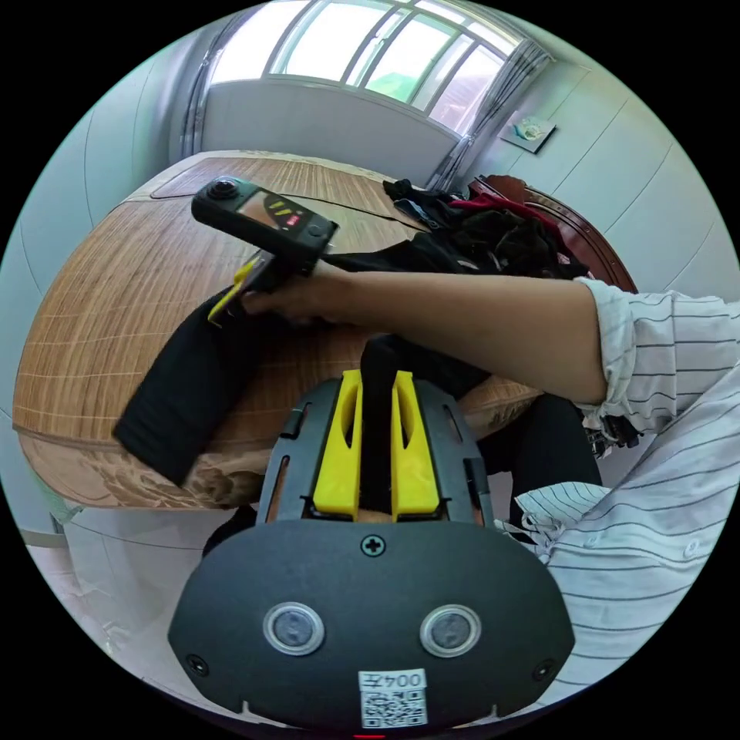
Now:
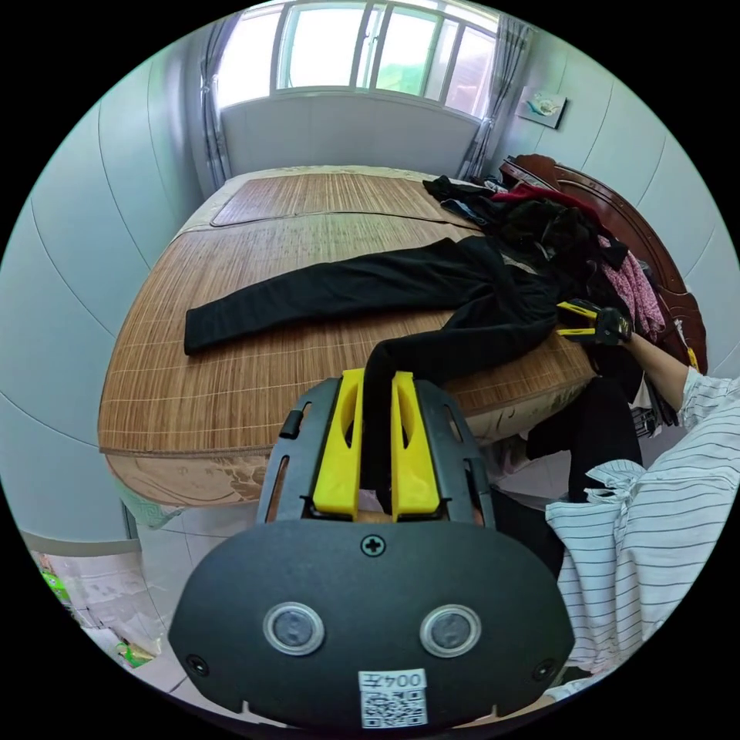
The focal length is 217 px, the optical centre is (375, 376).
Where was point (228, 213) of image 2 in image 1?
[171, 186]
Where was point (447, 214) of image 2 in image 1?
[398, 213]
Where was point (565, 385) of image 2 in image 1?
[506, 403]
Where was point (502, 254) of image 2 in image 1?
[450, 258]
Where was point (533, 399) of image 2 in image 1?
[466, 417]
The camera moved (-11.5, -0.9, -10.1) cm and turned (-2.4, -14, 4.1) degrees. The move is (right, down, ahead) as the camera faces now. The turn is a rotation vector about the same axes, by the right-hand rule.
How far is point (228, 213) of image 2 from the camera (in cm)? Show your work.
Match in image 1: (171, 186)
Lens distortion: too large to triangulate
Estimated depth ≈ 72.4 cm
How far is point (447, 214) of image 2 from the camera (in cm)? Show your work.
Match in image 1: (398, 213)
Lens distortion: too large to triangulate
Estimated depth ≈ 92.7 cm
